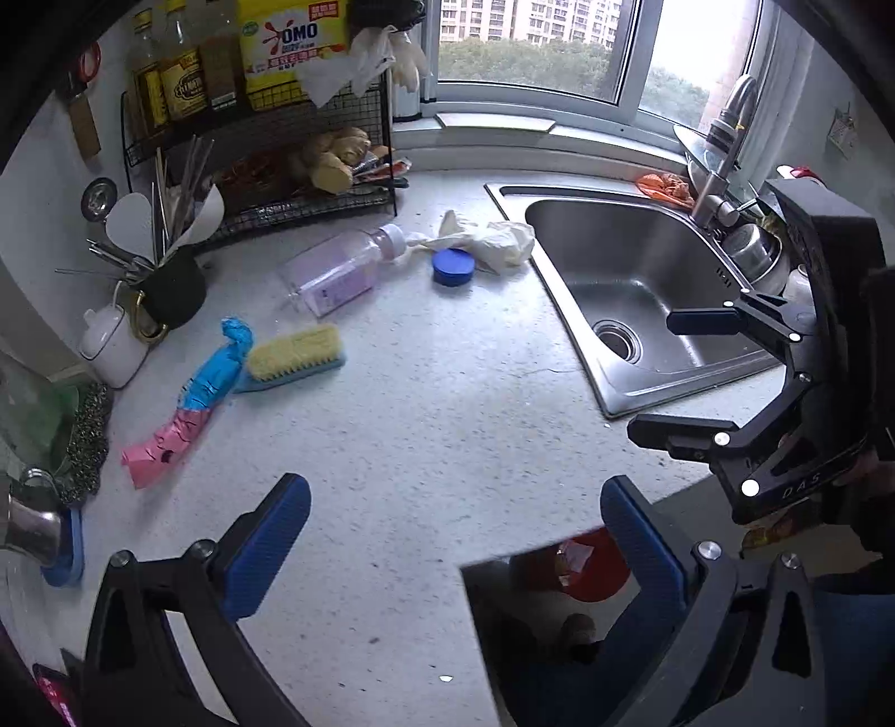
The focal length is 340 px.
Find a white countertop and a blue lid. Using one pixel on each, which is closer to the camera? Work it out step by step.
White countertop: at (448, 420), depth ≈ 28.2 cm
Blue lid: at (453, 267), depth ≈ 35.8 cm
Depths: 28.2 < 35.8
Answer: white countertop
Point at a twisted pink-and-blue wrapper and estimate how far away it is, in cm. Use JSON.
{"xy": [191, 403], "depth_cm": 23.7}
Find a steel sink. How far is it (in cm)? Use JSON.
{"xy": [644, 246], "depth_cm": 58.8}
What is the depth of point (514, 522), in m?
0.24
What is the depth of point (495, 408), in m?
0.29
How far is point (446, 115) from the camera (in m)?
0.47
